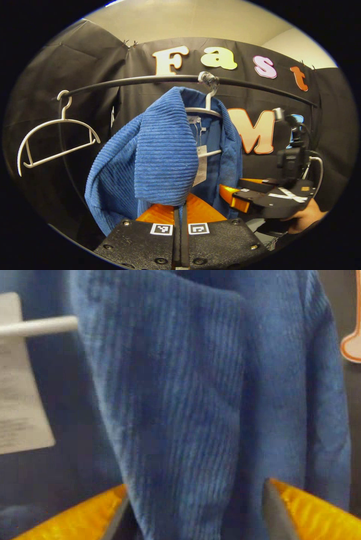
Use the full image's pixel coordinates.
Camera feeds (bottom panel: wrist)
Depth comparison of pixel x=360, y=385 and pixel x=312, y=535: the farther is pixel x=360, y=385.
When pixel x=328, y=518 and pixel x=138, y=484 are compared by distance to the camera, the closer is pixel x=328, y=518.
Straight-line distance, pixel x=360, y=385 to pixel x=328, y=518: 16 inches.
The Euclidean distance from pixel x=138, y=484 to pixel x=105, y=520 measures 1 inch.
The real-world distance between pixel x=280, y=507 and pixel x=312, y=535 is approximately 1 inch.
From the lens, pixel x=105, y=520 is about 4 inches away.
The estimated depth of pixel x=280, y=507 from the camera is 4 inches.
